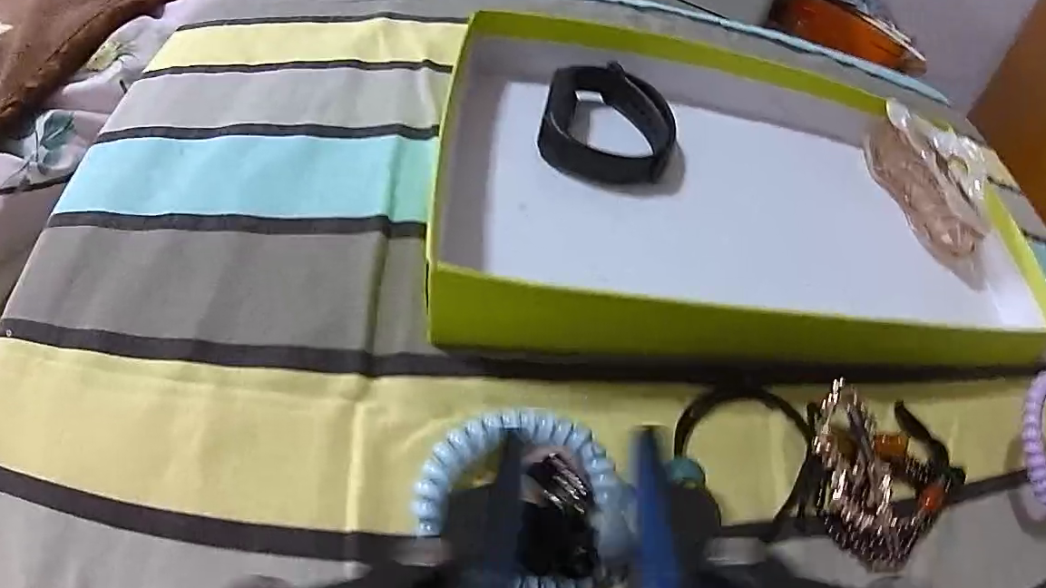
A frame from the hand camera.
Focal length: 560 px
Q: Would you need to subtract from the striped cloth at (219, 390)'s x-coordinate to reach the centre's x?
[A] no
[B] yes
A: [A] no
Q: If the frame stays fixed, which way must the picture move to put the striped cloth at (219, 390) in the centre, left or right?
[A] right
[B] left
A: [A] right
